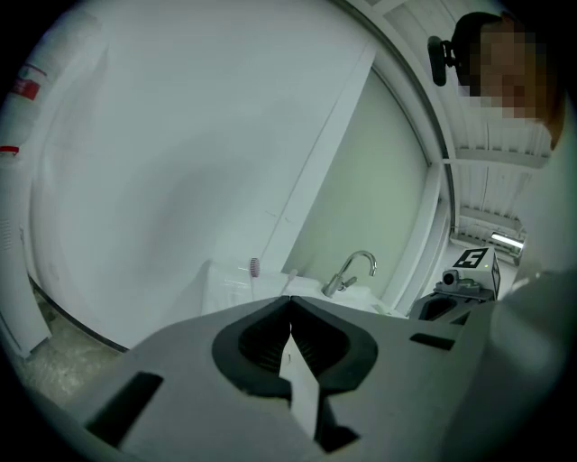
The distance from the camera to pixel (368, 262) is 39.5 in.
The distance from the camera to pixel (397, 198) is 39.9 in.
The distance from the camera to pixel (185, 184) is 12.4 in.
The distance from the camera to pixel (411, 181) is 43.6 in.
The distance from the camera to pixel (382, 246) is 41.8 in.
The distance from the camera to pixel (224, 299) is 11.9 in.
